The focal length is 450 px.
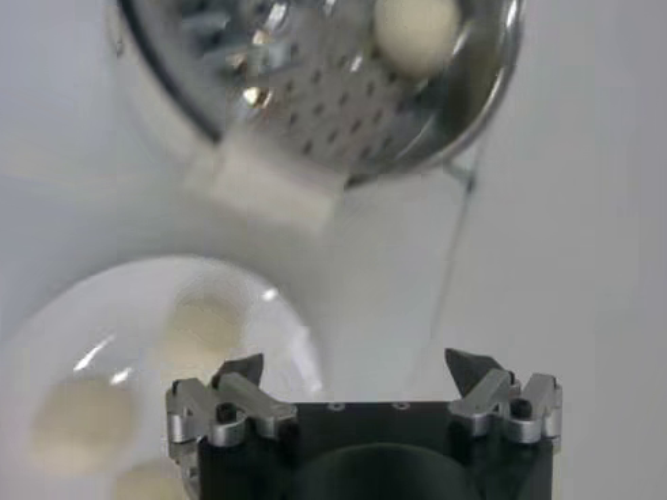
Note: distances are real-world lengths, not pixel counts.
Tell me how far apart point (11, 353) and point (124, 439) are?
127mm

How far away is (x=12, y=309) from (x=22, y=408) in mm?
84

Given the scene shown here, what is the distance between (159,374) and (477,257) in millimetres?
413

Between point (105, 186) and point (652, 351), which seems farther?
point (652, 351)

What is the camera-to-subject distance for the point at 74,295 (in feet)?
1.247

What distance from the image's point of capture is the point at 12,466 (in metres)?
0.375

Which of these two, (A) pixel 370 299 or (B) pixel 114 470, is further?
(A) pixel 370 299

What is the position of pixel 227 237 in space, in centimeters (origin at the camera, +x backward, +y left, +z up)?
(-46.8, 11.0, 1.3)

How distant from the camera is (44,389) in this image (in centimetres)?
38.5

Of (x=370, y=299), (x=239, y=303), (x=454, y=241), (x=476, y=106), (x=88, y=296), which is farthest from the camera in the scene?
(x=454, y=241)

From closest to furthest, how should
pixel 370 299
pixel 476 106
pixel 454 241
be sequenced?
pixel 476 106 < pixel 370 299 < pixel 454 241

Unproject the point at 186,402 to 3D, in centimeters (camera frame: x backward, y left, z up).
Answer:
(-16.0, 5.2, -5.5)

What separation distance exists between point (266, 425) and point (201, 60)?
24.2 centimetres

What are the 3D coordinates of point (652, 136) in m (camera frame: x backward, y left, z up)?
(-0.586, -0.422, 0.150)

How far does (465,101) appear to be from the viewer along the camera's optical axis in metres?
0.348

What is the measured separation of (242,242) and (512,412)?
0.364 m

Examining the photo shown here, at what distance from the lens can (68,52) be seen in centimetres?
39.2

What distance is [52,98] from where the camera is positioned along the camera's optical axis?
0.387 m

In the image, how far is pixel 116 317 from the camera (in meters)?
0.409

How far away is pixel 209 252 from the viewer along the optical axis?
460 millimetres

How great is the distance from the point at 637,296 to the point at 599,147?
213mm

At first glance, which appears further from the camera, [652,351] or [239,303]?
[652,351]

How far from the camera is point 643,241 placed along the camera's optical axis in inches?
23.64
